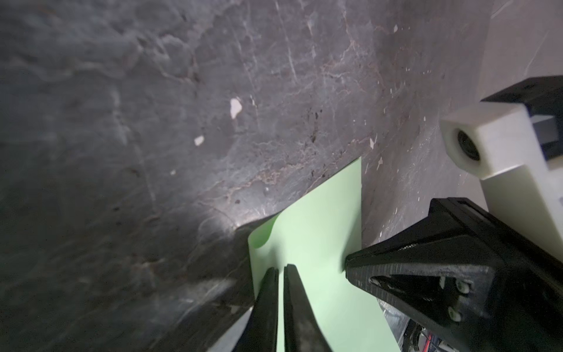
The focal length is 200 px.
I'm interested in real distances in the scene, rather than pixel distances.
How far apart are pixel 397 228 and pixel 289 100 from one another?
0.210m

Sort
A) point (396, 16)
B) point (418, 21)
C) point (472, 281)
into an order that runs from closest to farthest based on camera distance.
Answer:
1. point (472, 281)
2. point (396, 16)
3. point (418, 21)

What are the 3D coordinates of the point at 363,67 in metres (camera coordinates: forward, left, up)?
(0.118, -0.050, 0.056)

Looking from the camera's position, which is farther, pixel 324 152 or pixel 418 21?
pixel 418 21

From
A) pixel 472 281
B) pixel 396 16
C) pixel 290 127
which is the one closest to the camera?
pixel 290 127

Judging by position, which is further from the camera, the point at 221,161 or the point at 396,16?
the point at 396,16

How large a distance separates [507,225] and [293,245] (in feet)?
0.455

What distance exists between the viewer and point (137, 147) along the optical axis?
52 mm

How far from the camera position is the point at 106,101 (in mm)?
47

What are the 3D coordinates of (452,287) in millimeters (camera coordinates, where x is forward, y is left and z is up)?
(119, -104, -68)

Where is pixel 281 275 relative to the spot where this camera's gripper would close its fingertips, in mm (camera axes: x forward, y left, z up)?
(5, -1, 0)

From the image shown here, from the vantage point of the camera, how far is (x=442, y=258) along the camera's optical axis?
114mm

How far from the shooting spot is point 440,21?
0.652ft

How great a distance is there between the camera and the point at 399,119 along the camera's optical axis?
17.2 centimetres

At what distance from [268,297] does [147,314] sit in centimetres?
4.0

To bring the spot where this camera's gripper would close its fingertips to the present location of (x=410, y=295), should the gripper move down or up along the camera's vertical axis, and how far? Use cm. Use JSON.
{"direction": "down", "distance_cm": 3.2}

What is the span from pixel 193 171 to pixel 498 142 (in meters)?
0.132

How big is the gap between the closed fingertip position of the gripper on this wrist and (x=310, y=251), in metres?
0.028

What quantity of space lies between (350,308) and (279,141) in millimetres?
158

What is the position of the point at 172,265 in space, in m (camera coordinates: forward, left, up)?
(0.064, 0.035, -0.030)

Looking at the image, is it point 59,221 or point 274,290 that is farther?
point 274,290

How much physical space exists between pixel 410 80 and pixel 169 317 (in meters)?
0.220

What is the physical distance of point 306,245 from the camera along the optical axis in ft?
0.365

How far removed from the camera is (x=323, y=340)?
6.1cm

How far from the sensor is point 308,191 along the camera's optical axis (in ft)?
0.343

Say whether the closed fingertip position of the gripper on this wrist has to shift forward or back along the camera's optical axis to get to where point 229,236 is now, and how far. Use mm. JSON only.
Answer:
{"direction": "back", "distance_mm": 17}

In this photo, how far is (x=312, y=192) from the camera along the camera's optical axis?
106 millimetres
